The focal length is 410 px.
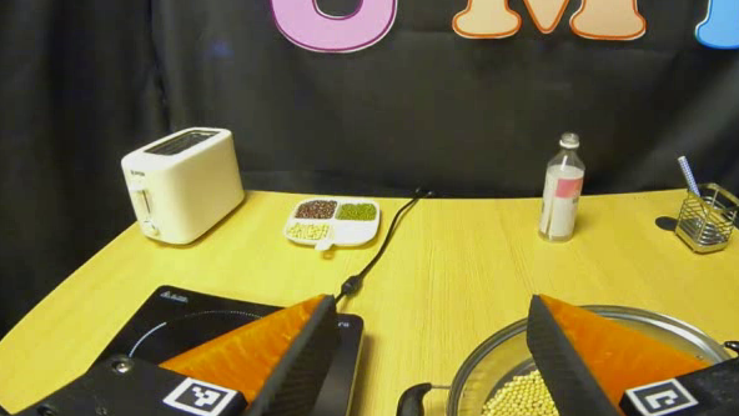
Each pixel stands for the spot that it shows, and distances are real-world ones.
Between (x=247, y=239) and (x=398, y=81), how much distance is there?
0.405 m

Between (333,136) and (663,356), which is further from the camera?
(333,136)

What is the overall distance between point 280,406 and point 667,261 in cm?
59.4

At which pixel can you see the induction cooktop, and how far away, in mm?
(185, 326), 389 mm

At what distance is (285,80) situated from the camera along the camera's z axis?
2.406 ft

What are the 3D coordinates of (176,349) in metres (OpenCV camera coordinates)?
(-0.201, 0.174, 0.357)

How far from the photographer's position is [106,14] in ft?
2.023

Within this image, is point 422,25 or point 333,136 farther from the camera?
point 333,136

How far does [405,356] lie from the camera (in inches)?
16.26

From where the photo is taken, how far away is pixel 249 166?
2.833ft

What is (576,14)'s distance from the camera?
0.514m

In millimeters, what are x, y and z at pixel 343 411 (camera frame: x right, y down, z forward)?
(-29, 200, 302)

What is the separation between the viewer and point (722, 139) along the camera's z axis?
21.89 inches

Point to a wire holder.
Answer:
(709, 217)

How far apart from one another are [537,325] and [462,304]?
0.353 m

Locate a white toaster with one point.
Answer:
[181,183]

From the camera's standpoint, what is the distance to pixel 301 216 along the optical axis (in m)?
0.680

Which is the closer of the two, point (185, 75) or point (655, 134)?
point (655, 134)

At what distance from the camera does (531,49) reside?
1.889 ft

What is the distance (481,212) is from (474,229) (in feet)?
0.204

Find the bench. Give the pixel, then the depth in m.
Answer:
(460, 270), 0.547 m

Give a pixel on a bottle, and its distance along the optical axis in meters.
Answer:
(561, 186), 0.536 meters
